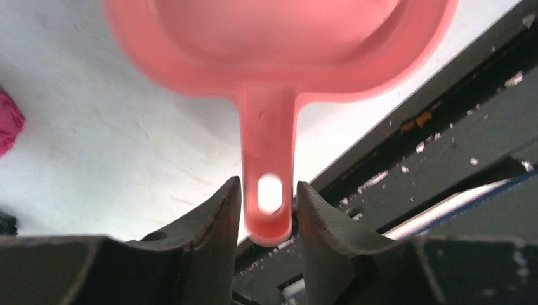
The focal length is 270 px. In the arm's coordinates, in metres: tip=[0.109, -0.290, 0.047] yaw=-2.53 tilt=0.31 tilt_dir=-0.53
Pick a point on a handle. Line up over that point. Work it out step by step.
Handle: at (268, 114)
Where the gripper would land: (267, 186)
Error right in the image ≈ 0.001 m
Error up in the image ≈ 0.042 m
Image right, in the arm's axes = (cos(yaw), sin(yaw)) = (cos(-2.53), sin(-2.53)) = (-0.819, -0.574)
Image up, in the arm's axes = (-sin(yaw), cos(yaw)) = (0.574, -0.819)
Move = error right × image right + error up × image up = 0.001 × (-0.819, -0.574) + 0.042 × (0.574, -0.819) = (0.023, -0.035) m
Goal = tip + move = (0.109, -0.290) + (0.023, -0.035) = (0.132, -0.325) m
Distance to move = √(0.023² + (-0.035)²) = 0.042 m
Lined up to begin with (within 0.02 m)? 0.042 ≥ 0.02, so no
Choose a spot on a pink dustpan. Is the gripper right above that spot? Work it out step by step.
Pink dustpan: at (275, 54)
Where the gripper would land: (267, 186)
Error right in the image ≈ 0.001 m
Error up in the image ≈ 0.060 m
Image right, in the arm's axes = (cos(yaw), sin(yaw)) = (cos(-2.53), sin(-2.53)) = (-0.819, -0.574)
Image up, in the arm's axes = (-sin(yaw), cos(yaw)) = (0.574, -0.819)
Move = error right × image right + error up × image up = 0.001 × (-0.819, -0.574) + 0.060 × (0.574, -0.819) = (0.034, -0.050) m
Goal = tip + move = (0.109, -0.290) + (0.034, -0.050) = (0.143, -0.340) m
Distance to move = √(0.034² + (-0.050)²) = 0.060 m
Lined up (within 0.02 m)? 0.060 ≥ 0.02, so no
